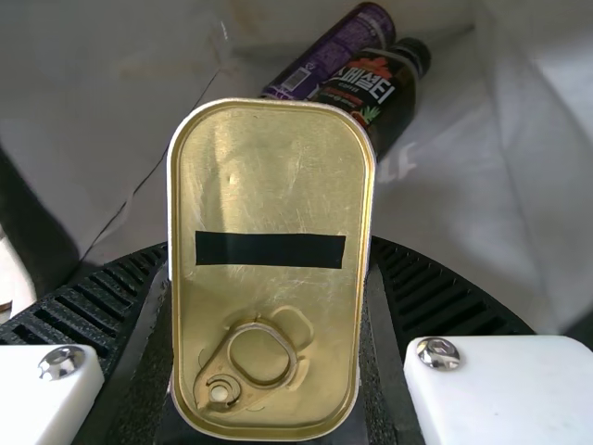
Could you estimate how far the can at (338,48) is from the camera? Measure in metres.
0.325

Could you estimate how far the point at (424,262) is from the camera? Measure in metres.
0.098

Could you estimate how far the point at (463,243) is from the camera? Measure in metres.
0.267

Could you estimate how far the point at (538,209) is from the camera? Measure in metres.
0.270

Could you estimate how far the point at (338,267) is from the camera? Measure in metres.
0.100

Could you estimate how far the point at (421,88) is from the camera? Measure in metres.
0.356

